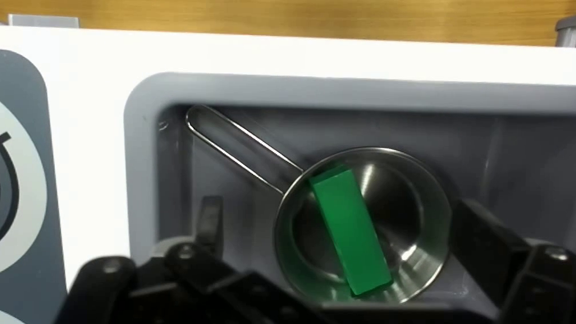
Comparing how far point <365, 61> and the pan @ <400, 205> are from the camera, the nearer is point <365, 61>.
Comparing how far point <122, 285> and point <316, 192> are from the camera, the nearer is point <122, 285>.
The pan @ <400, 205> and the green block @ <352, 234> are 4.1 cm apart.
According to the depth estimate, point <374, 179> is 29.1 cm from the camera.
